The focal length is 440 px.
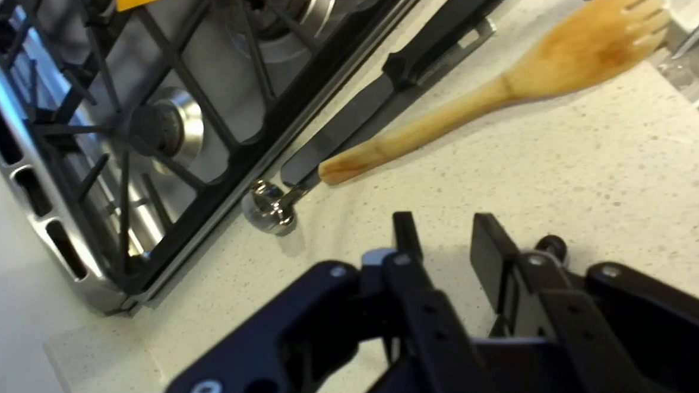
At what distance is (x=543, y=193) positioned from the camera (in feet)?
1.124

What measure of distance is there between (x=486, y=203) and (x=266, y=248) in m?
0.245

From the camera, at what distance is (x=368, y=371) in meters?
0.432

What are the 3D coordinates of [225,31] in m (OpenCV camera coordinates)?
(-0.131, -0.175, 0.466)

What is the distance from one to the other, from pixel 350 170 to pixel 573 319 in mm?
331

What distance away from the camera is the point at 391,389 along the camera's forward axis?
83mm

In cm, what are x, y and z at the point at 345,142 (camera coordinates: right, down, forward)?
(-0.4, -5.3, 42.3)

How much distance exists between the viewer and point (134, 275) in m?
0.535

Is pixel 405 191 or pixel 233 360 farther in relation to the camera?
pixel 405 191

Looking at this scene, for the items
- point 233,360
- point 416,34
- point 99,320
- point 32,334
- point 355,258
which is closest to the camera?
point 233,360

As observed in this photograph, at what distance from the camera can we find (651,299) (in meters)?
0.106

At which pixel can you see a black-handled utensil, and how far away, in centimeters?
[446,28], 35.4 centimeters

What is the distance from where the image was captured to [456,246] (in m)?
0.380

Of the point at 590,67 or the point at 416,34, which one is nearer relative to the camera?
the point at 590,67

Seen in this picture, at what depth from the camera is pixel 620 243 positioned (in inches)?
12.58

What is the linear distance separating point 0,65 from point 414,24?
0.618m

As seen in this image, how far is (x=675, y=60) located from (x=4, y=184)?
82.1 centimetres

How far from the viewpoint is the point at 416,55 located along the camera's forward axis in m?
0.368
